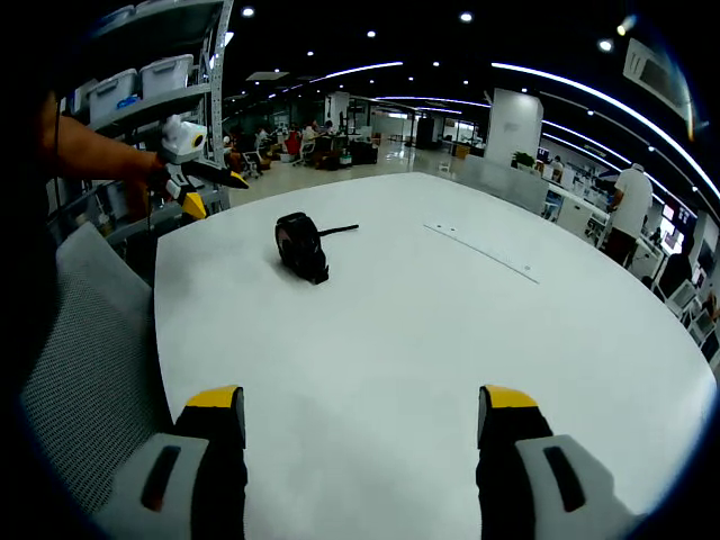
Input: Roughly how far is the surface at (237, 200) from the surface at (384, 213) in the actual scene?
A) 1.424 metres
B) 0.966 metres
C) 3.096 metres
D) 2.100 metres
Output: C
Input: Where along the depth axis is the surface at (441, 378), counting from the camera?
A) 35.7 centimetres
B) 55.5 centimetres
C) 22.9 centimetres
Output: C
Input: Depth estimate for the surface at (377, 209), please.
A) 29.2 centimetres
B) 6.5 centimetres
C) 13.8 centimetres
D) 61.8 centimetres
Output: D
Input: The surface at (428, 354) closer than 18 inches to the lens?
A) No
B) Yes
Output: B
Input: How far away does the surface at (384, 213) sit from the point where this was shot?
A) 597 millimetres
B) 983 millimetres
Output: A
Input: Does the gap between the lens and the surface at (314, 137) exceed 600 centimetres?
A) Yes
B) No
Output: B
